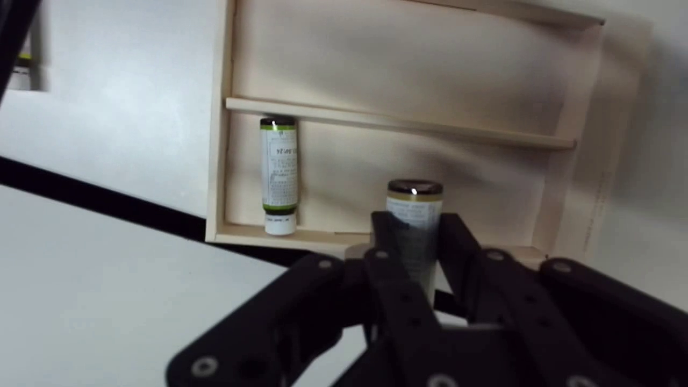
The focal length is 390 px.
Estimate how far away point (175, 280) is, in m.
0.294
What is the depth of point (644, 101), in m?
0.313
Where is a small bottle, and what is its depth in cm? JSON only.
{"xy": [278, 127], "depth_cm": 25.7}
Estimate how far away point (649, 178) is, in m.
0.329
